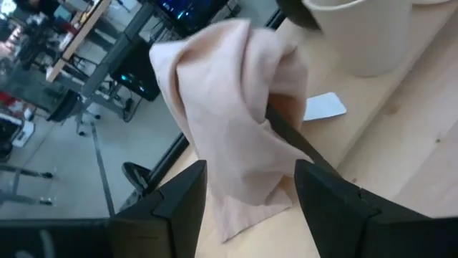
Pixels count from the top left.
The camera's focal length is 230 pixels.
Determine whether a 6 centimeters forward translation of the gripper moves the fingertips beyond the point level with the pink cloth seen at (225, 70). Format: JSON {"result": true}
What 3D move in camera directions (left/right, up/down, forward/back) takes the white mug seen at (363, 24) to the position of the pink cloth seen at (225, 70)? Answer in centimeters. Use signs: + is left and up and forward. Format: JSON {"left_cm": 10.7, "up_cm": -4.8, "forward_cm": -4.5}
